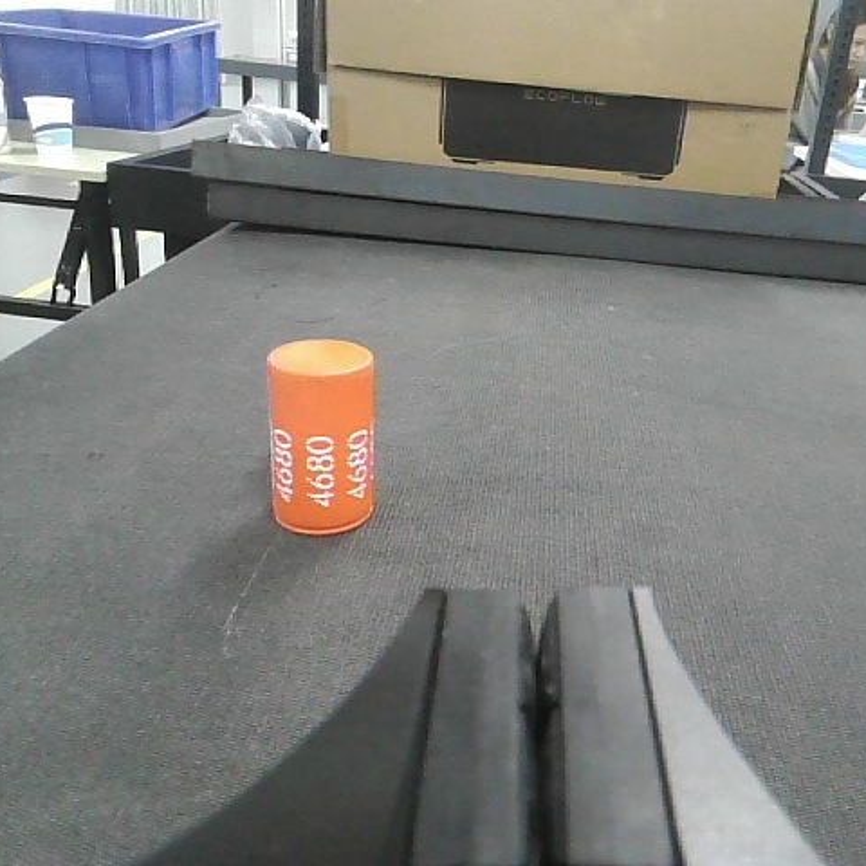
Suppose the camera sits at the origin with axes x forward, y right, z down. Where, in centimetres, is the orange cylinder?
(39.0, -8.8, 1.8)
